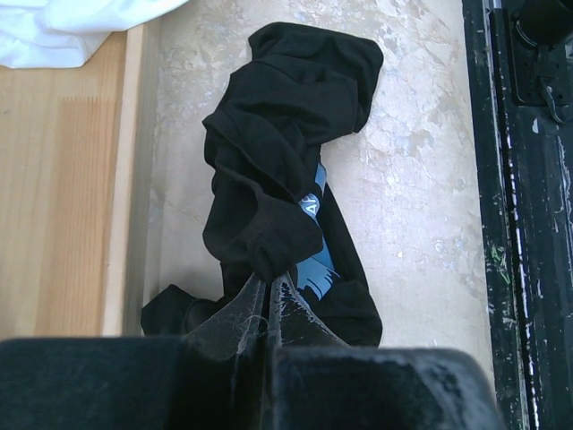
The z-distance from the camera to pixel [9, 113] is 0.35 metres.
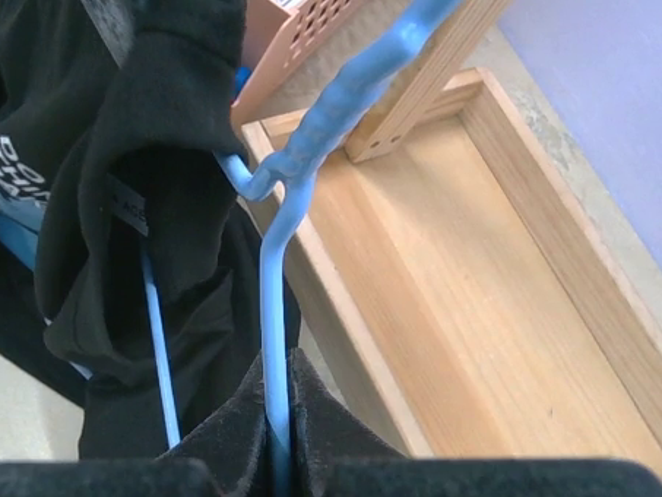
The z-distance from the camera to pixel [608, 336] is 0.47 metres.
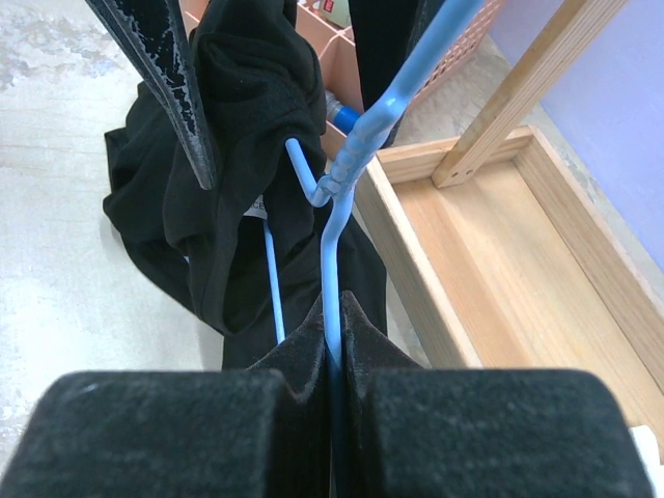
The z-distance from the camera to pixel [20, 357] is 0.30 metres.
